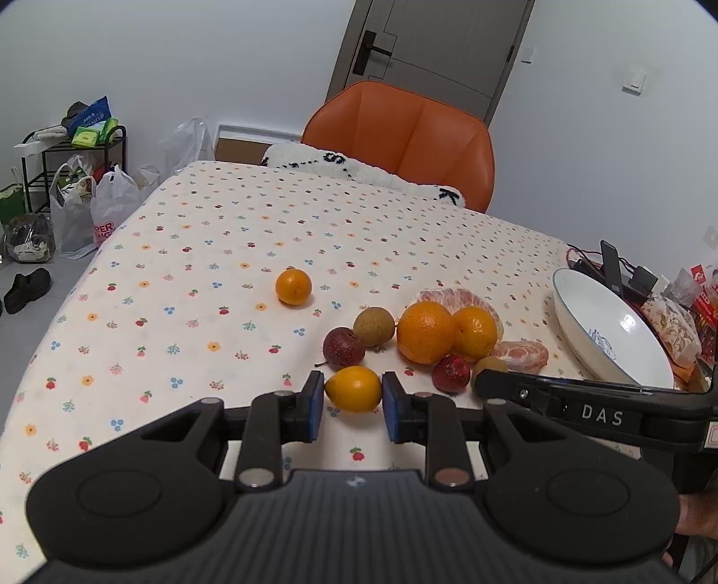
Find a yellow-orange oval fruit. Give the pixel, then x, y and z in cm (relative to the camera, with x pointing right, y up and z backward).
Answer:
(354, 388), at (-0.1, -4.0, -14.8)

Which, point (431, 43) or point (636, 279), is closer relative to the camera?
point (636, 279)

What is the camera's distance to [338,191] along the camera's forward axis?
1.426ft

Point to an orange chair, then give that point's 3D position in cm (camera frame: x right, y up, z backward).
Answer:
[404,139], at (12.5, 41.6, -78.9)

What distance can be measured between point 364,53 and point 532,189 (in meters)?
1.017

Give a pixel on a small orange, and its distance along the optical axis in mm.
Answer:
[293, 286], 227 mm

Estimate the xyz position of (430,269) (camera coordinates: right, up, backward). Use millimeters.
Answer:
(76, 31, -331)

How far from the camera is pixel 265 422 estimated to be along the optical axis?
85 mm

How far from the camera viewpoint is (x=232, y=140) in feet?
4.588

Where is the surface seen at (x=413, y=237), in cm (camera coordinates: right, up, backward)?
(6.8, 7.3, -38.2)

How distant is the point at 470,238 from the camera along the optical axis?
44.2 cm

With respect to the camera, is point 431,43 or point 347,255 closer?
point 347,255

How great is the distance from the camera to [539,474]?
0.055 metres

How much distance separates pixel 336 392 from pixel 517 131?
1.722 m

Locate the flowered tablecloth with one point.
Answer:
(215, 251)

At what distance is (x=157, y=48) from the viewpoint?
40.92 inches

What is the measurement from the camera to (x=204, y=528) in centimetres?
4.2

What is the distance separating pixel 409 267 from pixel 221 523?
29.6 centimetres

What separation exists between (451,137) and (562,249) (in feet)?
1.300

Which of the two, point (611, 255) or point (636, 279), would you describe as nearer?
point (611, 255)

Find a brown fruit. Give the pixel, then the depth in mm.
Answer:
[373,326], 215 mm

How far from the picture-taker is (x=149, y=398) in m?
0.147
